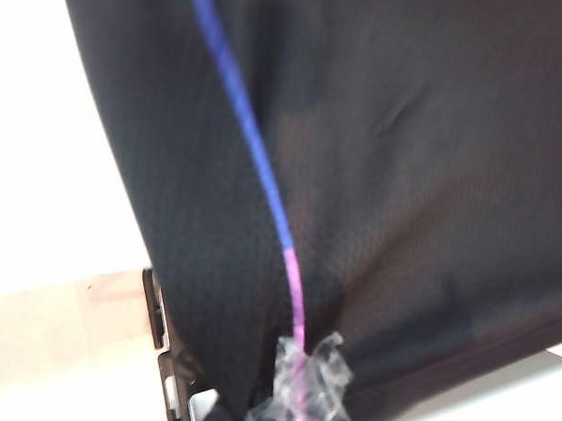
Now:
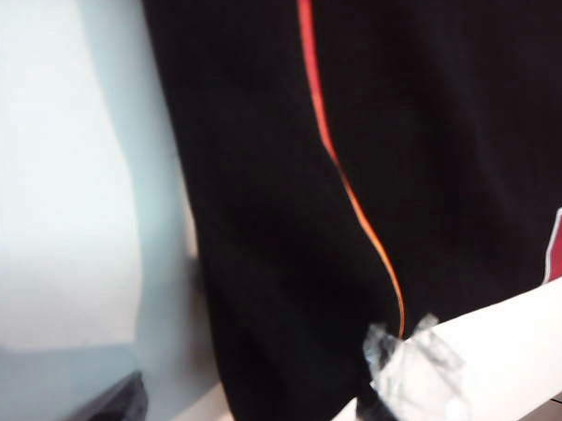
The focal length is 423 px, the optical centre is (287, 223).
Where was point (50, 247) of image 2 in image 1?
out of view
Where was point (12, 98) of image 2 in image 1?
out of view
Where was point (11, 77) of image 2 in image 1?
out of view
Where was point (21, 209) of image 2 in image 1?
out of view
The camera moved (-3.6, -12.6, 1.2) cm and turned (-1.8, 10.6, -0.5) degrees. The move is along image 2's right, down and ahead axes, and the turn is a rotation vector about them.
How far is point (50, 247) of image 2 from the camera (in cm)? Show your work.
Match in image 1: out of view, so can't triangulate
Depth by eye ≈ 8.5 cm
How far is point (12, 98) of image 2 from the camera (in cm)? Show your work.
Match in image 1: out of view, so can't triangulate
Depth by eye ≈ 7.6 cm
